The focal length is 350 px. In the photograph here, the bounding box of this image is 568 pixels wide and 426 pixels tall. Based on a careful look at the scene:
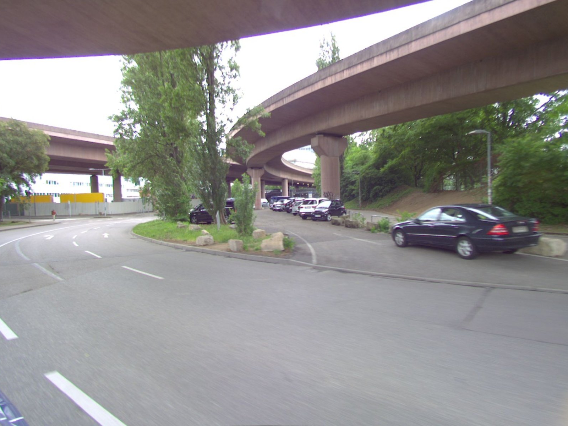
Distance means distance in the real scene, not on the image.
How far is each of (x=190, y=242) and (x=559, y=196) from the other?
55.3 feet

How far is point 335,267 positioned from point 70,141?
63.2m

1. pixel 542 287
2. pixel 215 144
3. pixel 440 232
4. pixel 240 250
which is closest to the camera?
pixel 542 287

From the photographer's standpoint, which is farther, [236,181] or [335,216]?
[335,216]

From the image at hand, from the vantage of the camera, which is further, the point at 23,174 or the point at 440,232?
the point at 23,174

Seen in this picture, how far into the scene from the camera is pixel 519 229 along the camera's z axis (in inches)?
354

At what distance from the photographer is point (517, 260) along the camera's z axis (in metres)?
9.08

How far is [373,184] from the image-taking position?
4377cm

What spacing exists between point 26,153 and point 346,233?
1607 inches

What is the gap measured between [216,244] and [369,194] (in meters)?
32.4

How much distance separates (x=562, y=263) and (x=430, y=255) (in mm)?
2925

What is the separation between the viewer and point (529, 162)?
49.3 feet

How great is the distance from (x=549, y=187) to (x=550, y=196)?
873 millimetres

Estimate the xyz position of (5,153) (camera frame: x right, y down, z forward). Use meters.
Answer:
(-30.11, -6.19, 36.92)

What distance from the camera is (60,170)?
77.4 meters

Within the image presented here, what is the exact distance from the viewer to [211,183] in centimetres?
2148

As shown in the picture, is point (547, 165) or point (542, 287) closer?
point (542, 287)

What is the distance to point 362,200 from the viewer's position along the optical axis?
151 feet

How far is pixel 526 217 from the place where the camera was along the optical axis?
9.07m

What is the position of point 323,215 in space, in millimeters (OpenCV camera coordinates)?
(2878, 159, 25958)

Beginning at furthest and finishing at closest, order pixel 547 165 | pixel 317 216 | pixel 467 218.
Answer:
pixel 317 216 → pixel 547 165 → pixel 467 218

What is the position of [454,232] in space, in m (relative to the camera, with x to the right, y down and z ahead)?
(4.73, 0.53, 10.10)

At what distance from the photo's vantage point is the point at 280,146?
154 ft
